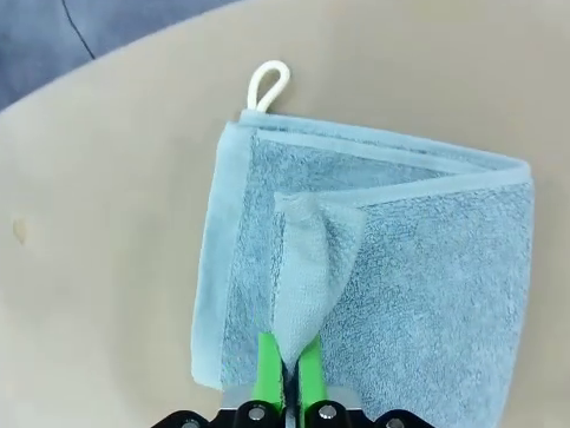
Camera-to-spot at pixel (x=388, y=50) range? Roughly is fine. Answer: ~22cm.
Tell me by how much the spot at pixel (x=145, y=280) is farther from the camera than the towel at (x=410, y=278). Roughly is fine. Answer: ~7cm.
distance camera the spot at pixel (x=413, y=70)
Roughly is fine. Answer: ~22cm.
